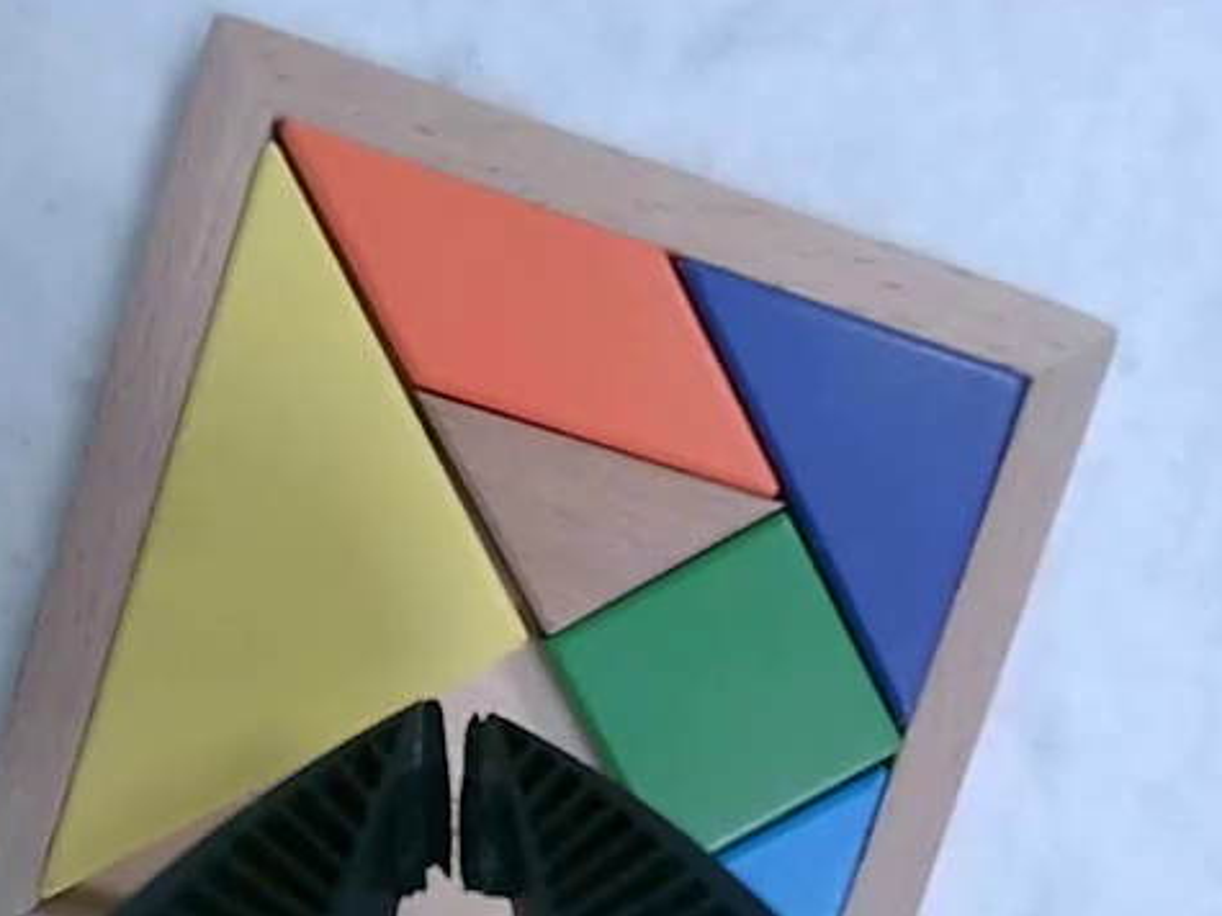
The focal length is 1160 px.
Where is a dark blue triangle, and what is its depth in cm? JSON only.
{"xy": [878, 456], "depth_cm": 15.4}
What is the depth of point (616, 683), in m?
0.152
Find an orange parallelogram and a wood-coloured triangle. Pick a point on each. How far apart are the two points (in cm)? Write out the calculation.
Orange parallelogram: at (531, 302), depth ≈ 15.1 cm
Wood-coloured triangle: at (585, 510), depth ≈ 15.2 cm
Difference in the image plane ≈ 2.8 cm
Depth difference = 15.2 - 15.1 = 0.1 cm
Straight-line distance = √(difference in the image plane² + depth difference²) = √(2.8² + 0.1²) = 2.8 cm
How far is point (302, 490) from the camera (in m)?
0.152
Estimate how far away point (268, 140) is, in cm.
15.0
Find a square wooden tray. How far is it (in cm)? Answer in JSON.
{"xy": [659, 209], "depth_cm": 15.2}
